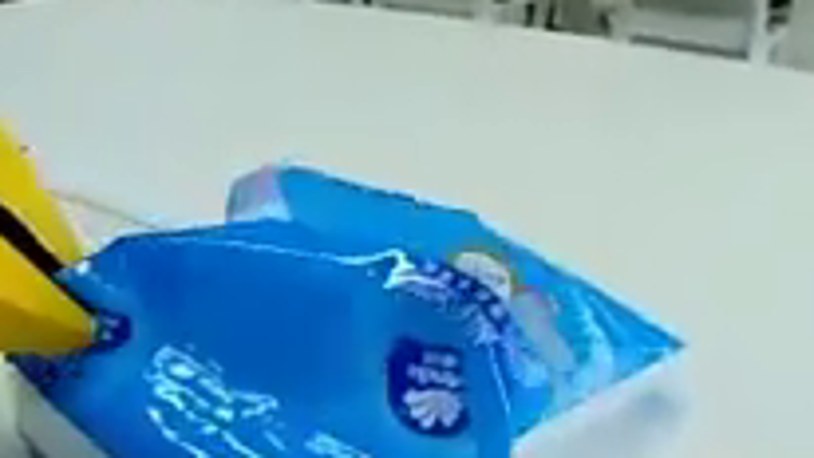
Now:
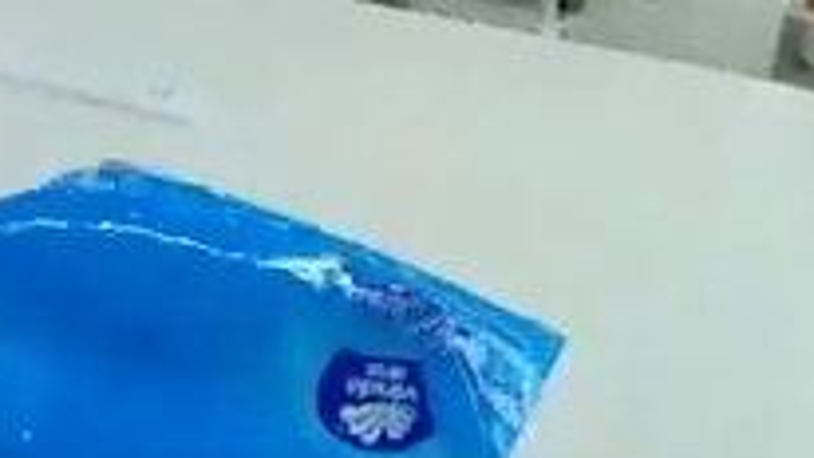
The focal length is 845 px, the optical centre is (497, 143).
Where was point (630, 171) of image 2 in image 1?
out of view
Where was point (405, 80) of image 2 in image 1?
[685, 172]
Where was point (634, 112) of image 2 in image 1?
out of view
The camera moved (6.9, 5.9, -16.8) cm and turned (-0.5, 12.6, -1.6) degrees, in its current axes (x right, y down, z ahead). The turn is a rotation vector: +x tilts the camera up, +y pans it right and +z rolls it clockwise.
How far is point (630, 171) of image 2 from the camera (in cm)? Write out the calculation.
In image 1: out of view, so can't triangulate
Estimated depth: about 48.6 cm
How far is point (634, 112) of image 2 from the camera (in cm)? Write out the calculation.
In image 1: out of view, so can't triangulate
Estimated depth: about 64.5 cm
